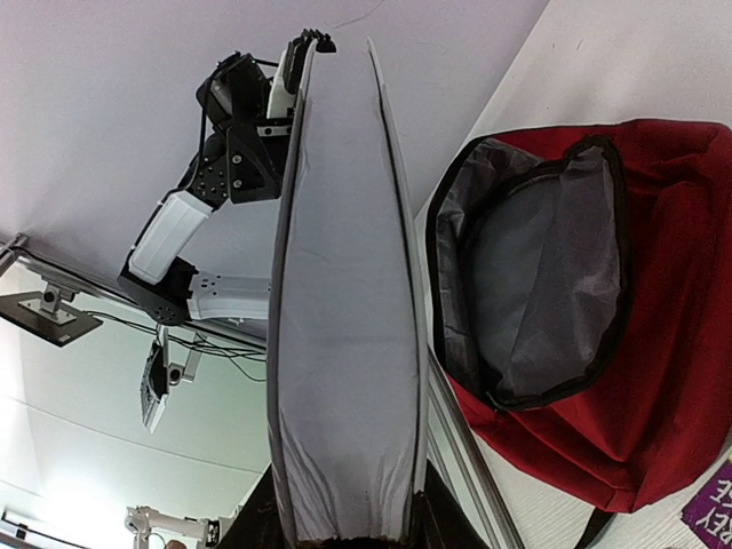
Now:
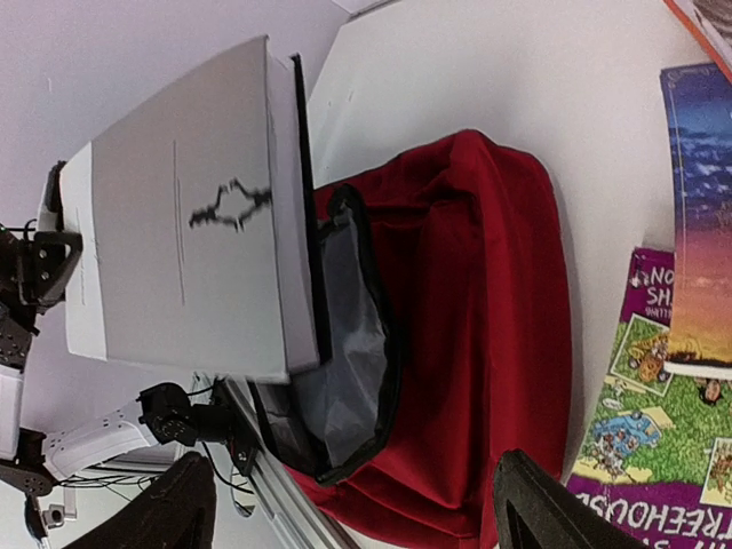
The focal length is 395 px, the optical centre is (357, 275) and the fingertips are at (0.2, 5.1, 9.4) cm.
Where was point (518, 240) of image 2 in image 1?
out of view
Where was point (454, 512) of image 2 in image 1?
[617, 465]
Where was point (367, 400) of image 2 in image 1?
[579, 342]
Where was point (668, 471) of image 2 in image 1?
out of view
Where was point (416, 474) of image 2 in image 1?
[594, 421]
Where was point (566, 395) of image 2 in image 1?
out of view
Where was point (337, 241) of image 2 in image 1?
[580, 186]
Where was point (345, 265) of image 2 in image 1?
[588, 212]
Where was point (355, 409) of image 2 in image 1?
[559, 346]
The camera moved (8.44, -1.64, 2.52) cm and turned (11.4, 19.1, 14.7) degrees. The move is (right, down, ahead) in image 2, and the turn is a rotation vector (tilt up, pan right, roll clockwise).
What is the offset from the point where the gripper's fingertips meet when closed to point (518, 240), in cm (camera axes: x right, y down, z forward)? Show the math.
In image 1: out of view, so can't triangulate
Depth by eye ≈ 22.2 cm
Right of the camera ≈ 9.6 cm
Down from the camera ≈ -2.1 cm
From the fingertips = (right, down, depth) - fingertips = (9.6, -2.1, 22.2) - (0.2, 5.1, 9.4) = (9.4, -7.2, 12.8) cm
Is that point where the fingertips would close? no
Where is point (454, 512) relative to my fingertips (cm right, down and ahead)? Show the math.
In image 1: (617, 465)
Lens distortion: too large to triangulate
Depth by eye ≈ 23.5 cm
Right of the camera ≈ 6.7 cm
Down from the camera ≈ 16.6 cm
From the fingertips = (right, down, depth) - fingertips = (6.7, 16.6, 23.5) - (0.2, 5.1, 9.4) = (6.5, 11.5, 14.1) cm
Is that point where the fingertips would close? no
